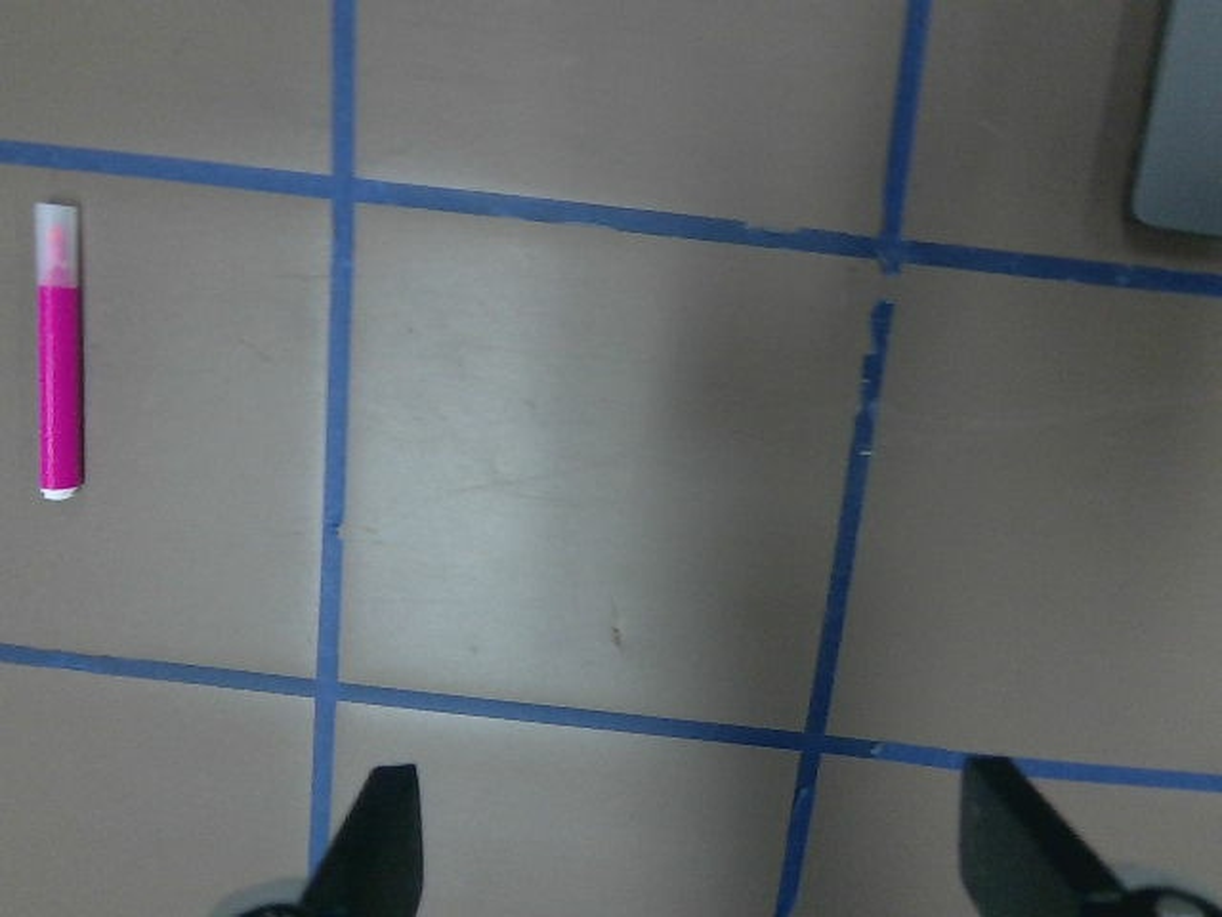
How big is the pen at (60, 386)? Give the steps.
Real size ≈ 12.7 cm
Edge pixels: (58, 205), (62, 499)
Apparent size = √((62 − 58)² + (499 − 205)²) = 294 px
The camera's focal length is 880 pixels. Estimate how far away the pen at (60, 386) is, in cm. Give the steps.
Depth = focal length × real size / apparent size = 880 × 12.7 / 294 = 38.0 cm
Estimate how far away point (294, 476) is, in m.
0.396
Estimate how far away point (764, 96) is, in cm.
36.2
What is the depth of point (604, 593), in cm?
40.9
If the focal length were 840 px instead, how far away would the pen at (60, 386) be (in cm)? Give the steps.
Depth = focal length × real size / apparent size = 840 × 12.7 / 294 = 36.3 cm
